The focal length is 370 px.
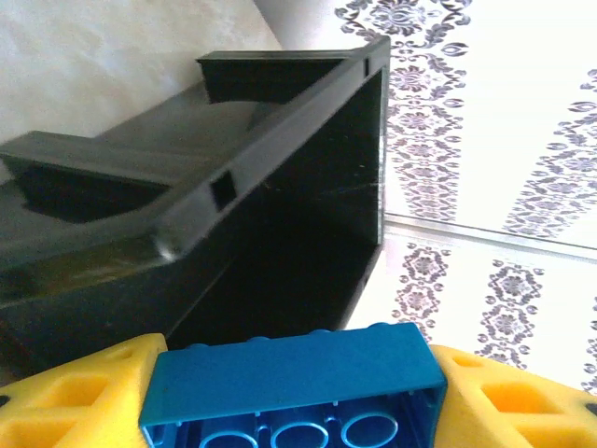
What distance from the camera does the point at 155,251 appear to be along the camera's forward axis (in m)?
0.062

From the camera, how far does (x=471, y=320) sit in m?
0.570

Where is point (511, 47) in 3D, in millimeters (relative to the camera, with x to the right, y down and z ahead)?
(119, -98, 197)

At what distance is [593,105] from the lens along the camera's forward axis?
0.228 metres

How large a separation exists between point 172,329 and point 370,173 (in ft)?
0.416

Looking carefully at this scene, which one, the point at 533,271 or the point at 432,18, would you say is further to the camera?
the point at 533,271

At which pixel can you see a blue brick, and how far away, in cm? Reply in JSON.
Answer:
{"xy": [294, 378], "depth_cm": 7.1}

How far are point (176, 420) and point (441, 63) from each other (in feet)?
0.783

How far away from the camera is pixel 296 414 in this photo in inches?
2.80

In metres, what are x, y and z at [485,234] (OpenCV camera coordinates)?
(0.298, 0.012, 0.564)

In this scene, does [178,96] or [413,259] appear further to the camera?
[413,259]

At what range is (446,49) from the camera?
8.43 inches

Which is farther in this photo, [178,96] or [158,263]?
[178,96]

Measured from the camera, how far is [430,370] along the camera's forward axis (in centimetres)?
7.4

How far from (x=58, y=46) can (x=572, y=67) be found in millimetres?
246

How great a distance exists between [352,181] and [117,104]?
117mm

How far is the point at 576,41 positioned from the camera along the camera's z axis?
7.22 inches

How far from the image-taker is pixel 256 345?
78mm
